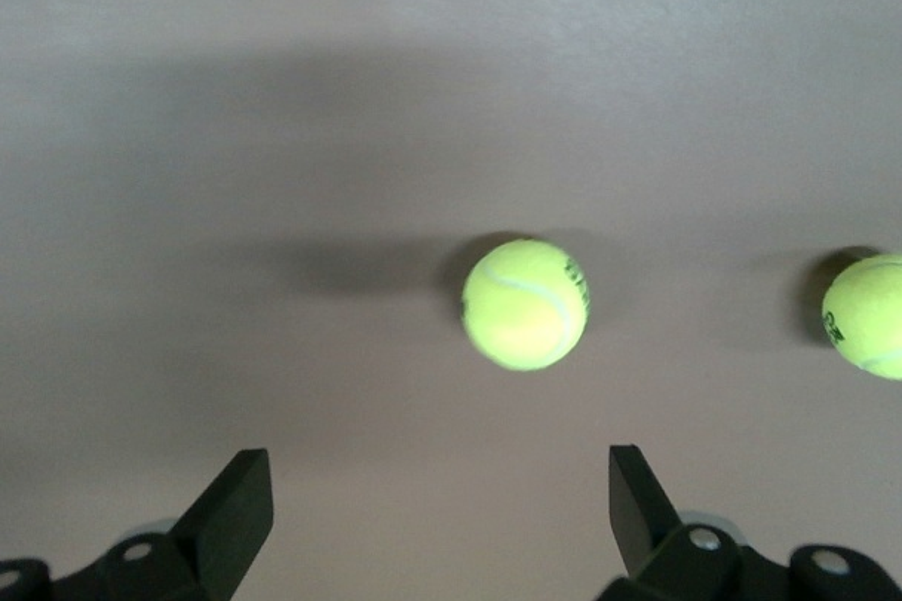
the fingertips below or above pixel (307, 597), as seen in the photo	above
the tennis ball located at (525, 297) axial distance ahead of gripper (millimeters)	118
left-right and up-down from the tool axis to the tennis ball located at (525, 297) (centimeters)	right: 3, up: 2
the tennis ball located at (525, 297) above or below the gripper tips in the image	above
